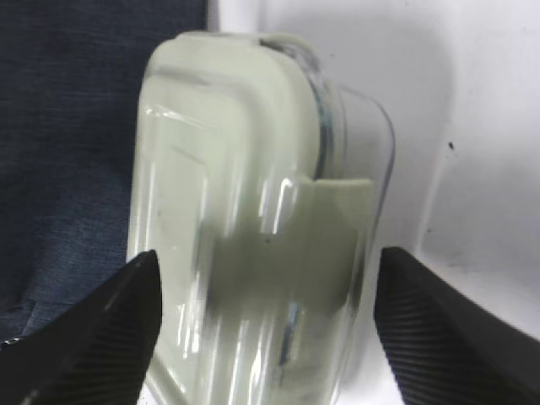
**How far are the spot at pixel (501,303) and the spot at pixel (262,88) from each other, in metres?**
0.092 metres

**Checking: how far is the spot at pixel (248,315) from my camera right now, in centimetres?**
Somewhere near 11.5 centimetres.

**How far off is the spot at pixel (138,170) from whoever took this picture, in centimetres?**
Looks like 16.9 centimetres.

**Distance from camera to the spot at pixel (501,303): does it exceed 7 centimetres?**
Yes

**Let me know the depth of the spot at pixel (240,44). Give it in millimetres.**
Looks like 119 millimetres.

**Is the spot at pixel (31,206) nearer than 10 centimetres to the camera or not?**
No

